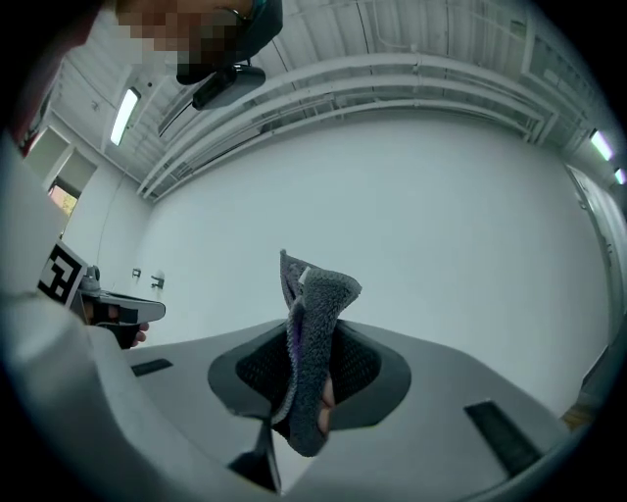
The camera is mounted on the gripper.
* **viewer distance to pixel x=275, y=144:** 48 inches.
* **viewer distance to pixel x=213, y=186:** 51 inches.
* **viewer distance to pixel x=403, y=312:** 19 inches.
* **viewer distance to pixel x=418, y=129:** 32 inches.
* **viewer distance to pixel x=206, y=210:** 45 inches.
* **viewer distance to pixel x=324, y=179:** 34 inches.
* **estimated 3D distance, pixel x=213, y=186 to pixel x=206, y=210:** 13 inches.
